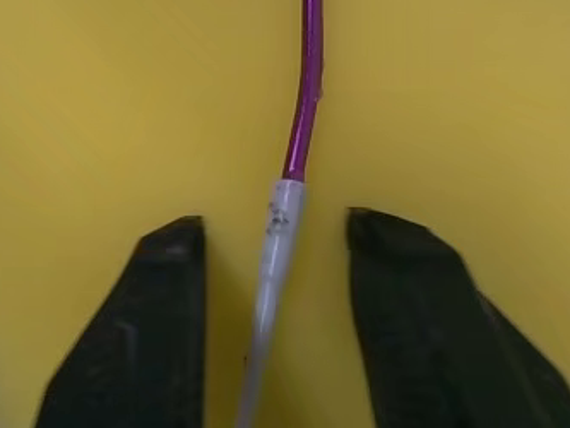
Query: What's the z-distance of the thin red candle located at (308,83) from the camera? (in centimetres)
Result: 10.9 centimetres
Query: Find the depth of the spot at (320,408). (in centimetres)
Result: 9.8 centimetres
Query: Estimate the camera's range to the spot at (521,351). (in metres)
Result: 0.071 metres
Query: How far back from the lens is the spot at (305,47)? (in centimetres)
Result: 11.0 centimetres
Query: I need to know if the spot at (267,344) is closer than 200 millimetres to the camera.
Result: yes
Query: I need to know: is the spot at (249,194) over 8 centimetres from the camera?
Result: yes
